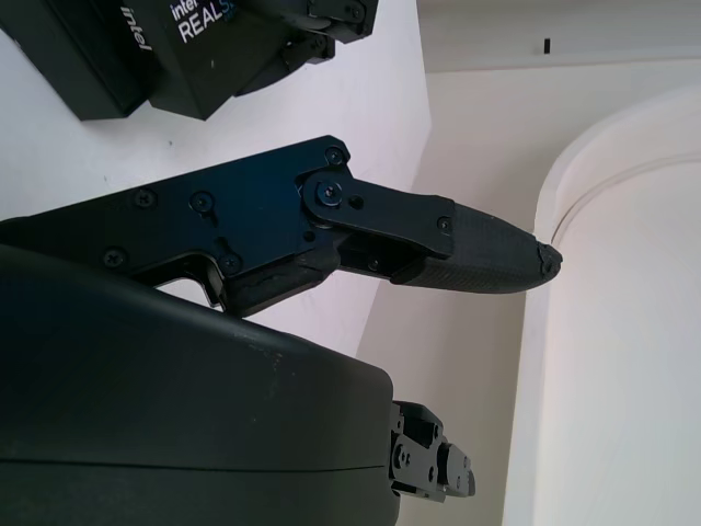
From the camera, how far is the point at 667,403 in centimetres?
65.4

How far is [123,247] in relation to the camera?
7.0cm

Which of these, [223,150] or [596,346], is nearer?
[223,150]

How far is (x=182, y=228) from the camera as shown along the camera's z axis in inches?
2.94

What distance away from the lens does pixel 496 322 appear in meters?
0.812

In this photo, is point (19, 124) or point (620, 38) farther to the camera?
point (620, 38)

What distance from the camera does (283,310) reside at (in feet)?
1.663

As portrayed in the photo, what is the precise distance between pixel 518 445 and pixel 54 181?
23.85 inches

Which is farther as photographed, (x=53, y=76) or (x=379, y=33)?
(x=379, y=33)

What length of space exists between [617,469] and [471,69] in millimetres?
1023

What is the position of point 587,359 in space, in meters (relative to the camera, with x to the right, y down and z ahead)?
(0.390, 0.164, 0.732)

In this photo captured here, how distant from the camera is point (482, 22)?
1.307 m

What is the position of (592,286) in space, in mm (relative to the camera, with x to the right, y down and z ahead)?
(439, 42, 808)

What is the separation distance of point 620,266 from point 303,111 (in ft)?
2.198

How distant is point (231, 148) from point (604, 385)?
0.675m

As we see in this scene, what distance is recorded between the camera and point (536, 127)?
1022 mm

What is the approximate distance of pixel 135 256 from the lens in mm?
70

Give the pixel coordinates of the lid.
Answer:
(214, 29)
